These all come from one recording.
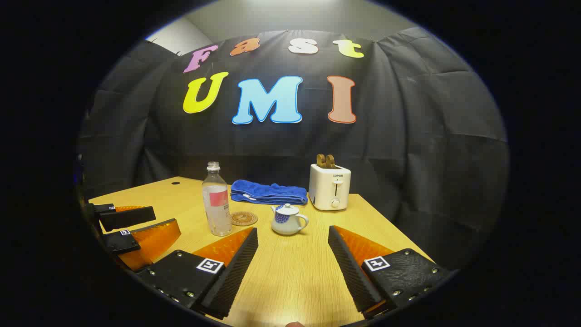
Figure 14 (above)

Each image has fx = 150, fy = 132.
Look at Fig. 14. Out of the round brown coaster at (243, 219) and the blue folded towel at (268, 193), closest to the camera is the round brown coaster.
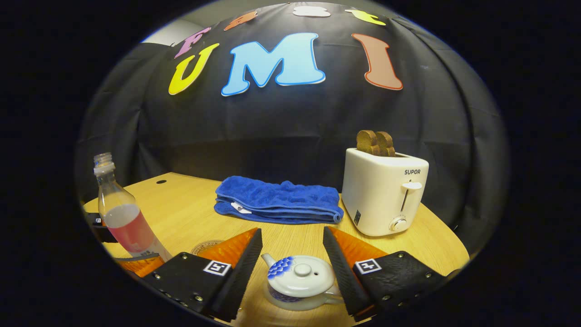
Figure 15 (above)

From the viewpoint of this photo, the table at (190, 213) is 28.3 cm away.
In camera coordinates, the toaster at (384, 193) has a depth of 18.7 cm.
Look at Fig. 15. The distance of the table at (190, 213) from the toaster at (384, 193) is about 41.6 cm.
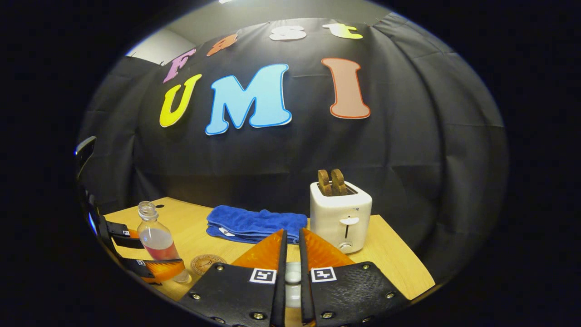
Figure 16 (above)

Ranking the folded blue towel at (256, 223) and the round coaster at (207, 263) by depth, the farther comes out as the folded blue towel.
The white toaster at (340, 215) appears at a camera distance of 24.9 cm.
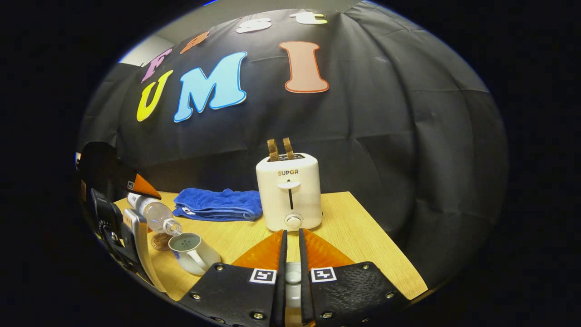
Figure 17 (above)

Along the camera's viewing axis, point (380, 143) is 43.3 cm out.
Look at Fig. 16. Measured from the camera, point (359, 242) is 25.5 cm away.
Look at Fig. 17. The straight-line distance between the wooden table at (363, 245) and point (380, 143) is 39.0 cm.
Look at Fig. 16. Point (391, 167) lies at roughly 43.2 cm from the camera.
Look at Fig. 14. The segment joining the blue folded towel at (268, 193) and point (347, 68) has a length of 89.1 cm.
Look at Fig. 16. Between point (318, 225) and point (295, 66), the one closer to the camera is point (318, 225).
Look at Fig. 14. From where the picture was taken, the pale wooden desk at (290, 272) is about 20.9 cm away.
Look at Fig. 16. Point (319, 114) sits 45.5 cm from the camera.
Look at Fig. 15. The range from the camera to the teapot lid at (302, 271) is 8.6 cm.
